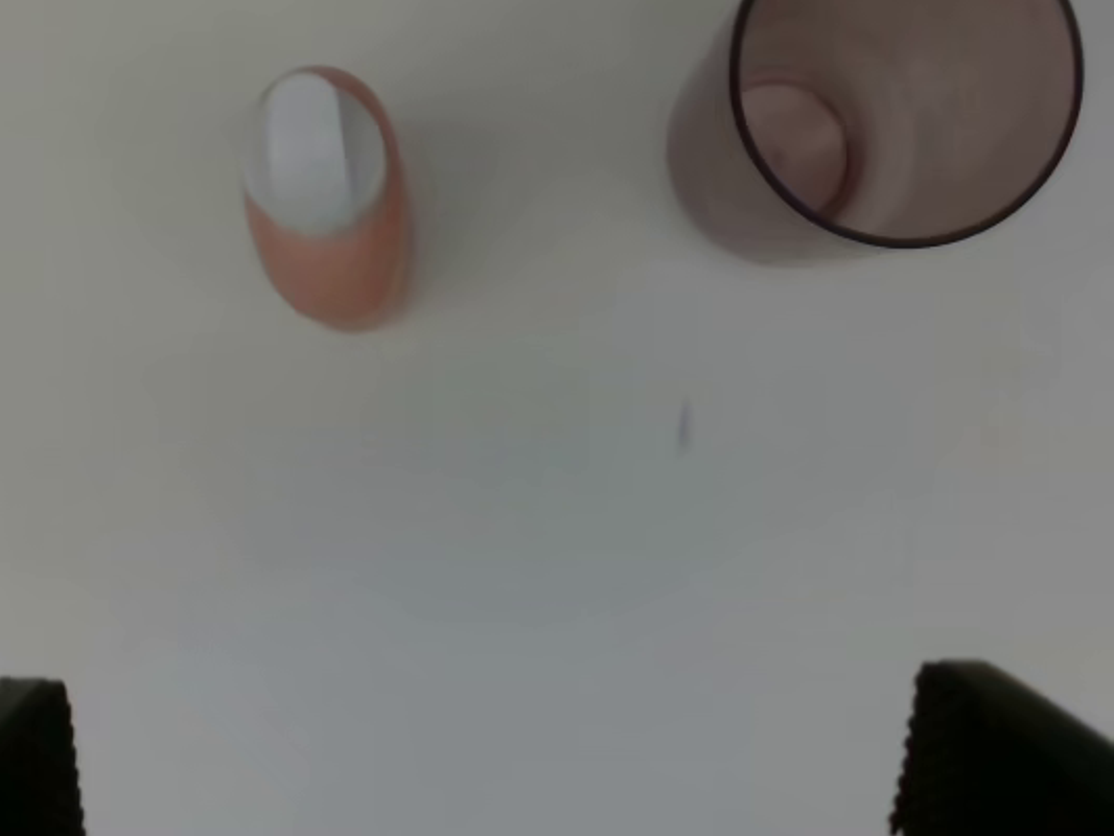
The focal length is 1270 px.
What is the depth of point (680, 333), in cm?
35.0
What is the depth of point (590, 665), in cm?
35.1
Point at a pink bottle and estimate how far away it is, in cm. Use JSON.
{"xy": [327, 199], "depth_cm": 23.9}
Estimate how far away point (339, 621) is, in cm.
35.1
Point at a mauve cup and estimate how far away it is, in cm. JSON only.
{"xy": [885, 99], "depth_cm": 32.2}
